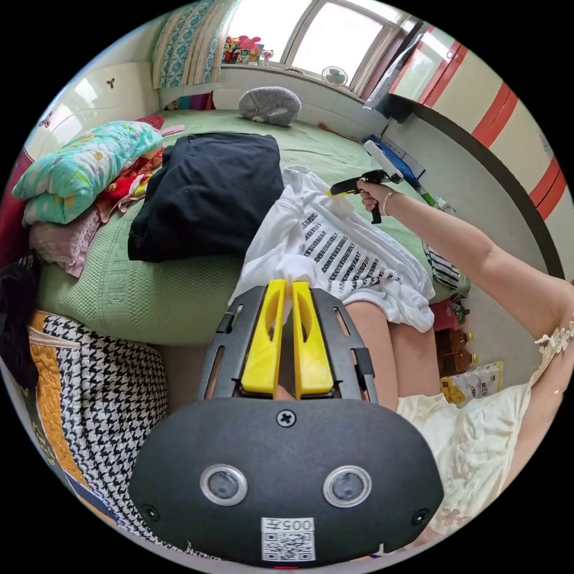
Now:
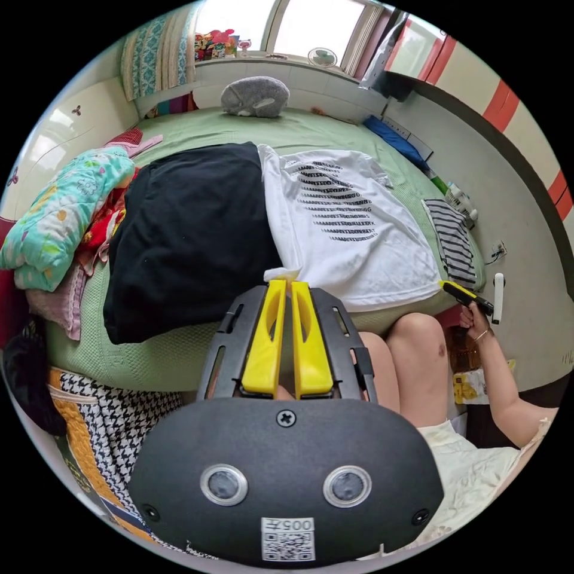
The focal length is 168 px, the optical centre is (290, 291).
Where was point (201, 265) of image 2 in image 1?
[231, 206]
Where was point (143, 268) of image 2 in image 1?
[183, 195]
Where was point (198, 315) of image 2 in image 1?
[221, 242]
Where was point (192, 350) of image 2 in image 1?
[200, 290]
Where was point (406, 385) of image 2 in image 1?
[400, 348]
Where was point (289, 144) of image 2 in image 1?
[297, 149]
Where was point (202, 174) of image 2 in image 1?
[235, 150]
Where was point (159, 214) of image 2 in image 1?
[200, 166]
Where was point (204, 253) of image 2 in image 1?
[234, 198]
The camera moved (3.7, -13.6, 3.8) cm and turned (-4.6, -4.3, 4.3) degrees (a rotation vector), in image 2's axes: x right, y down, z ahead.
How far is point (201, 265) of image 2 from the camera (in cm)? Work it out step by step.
Same point in image 1: (231, 206)
Lens distortion: too large to triangulate
Depth by eye: about 24.2 cm
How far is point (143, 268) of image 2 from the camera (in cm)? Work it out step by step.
Same point in image 1: (183, 195)
Lens distortion: too large to triangulate
Depth by eye: about 19.0 cm
